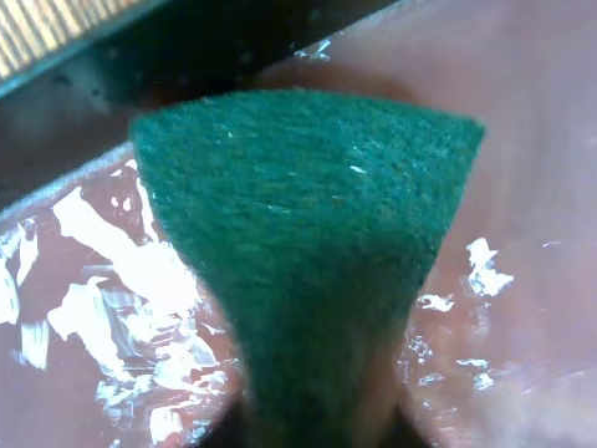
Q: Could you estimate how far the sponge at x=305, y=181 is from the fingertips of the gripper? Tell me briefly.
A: The sponge at x=305, y=181 is located 5 cm from the end effector's fingertips.
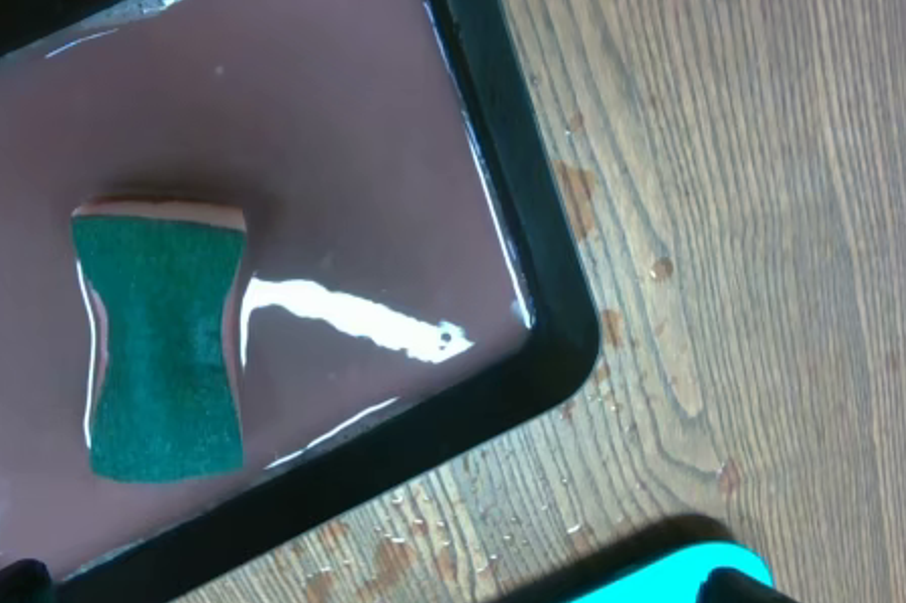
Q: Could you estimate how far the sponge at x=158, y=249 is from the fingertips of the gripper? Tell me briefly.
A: The sponge at x=158, y=249 is located 14 cm from the end effector's fingertips.
